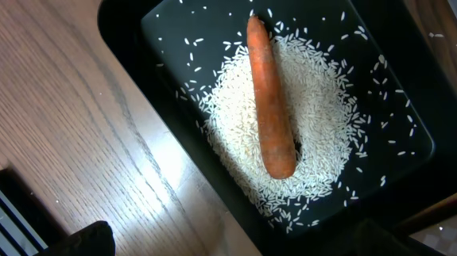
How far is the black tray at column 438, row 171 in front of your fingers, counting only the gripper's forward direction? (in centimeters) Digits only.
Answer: 11.5
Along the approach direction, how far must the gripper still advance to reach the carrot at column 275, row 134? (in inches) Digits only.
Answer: 4.6
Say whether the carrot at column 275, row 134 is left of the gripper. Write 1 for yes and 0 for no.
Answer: 0
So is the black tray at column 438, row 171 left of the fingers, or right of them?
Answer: right
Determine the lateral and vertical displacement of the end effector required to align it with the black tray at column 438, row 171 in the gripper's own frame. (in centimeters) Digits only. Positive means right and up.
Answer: [17.7, -4.6]
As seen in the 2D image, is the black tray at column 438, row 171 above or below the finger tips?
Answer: above
